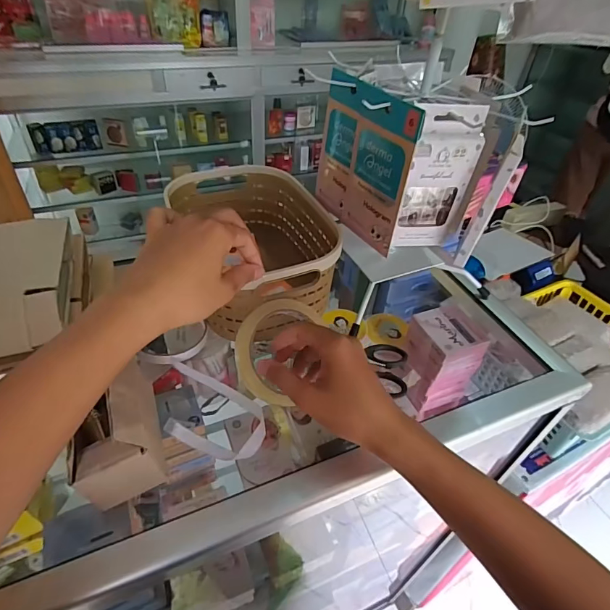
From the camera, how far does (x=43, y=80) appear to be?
145.5 cm

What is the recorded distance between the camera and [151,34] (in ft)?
5.070

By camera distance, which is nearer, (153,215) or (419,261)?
(153,215)

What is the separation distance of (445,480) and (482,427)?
11.6 centimetres

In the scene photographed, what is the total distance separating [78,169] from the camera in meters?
1.651

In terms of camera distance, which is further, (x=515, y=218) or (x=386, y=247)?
(x=515, y=218)

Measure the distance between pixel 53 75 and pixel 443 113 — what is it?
1.660m

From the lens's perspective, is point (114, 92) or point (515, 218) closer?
point (515, 218)

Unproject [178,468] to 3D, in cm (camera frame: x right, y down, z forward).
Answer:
(-15.6, 20.1, 50.1)

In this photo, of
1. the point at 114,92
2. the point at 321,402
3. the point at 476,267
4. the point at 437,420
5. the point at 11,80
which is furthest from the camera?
the point at 114,92

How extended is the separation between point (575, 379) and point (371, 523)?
931mm

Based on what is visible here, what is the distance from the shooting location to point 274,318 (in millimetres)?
426

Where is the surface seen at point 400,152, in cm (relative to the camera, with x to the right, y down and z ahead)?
(8.3, -13.3, 35.4)

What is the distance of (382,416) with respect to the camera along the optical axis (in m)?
0.300

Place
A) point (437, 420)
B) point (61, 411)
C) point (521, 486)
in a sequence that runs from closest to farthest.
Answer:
1. point (61, 411)
2. point (437, 420)
3. point (521, 486)

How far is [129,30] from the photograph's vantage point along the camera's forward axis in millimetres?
1492

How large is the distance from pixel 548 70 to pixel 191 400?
2749 millimetres

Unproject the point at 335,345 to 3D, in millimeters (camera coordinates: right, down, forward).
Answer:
(24, 32, 322)

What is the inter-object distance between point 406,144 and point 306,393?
0.223 m

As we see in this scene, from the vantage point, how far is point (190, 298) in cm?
28.2

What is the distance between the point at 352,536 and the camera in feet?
3.811

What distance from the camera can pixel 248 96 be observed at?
5.316ft

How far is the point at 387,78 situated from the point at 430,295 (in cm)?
36.8
